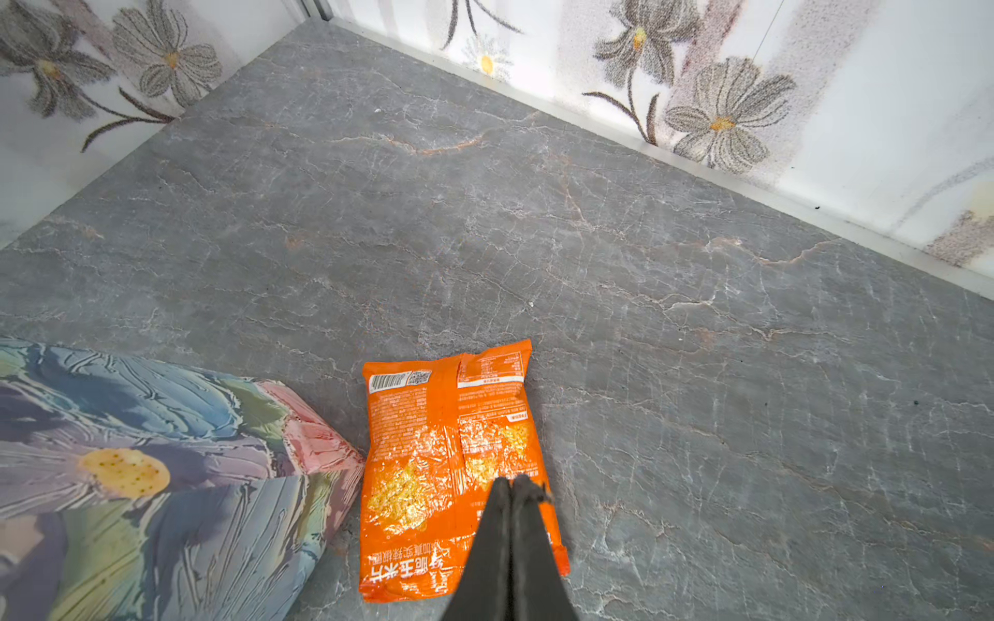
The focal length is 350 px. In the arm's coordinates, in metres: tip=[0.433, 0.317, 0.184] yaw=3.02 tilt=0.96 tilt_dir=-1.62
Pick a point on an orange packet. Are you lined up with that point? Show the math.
Orange packet: at (453, 436)
Going straight down, the gripper lands at: (506, 498)
Gap right in the picture ≈ -0.052 m
Gap up in the picture ≈ 0.037 m
Picture right, in the arm's axes = (cos(yaw), sin(yaw)) = (cos(3.02), sin(3.02)) = (-0.993, 0.121)
Picture up, in the arm's axes = (-sin(yaw), cos(yaw)) = (-0.121, -0.993)
Move = gap right * picture right + gap up * picture up = -0.052 * (-0.993, 0.121) + 0.037 * (-0.121, -0.993) = (0.047, -0.043) m
New position = tip + move = (0.433, 0.317) + (0.047, -0.043) = (0.480, 0.274) m
Length of the move = sqrt(0.047^2 + (-0.043)^2) = 0.064 m
Lined up (within 0.02 m)? 0.064 >= 0.02, so no
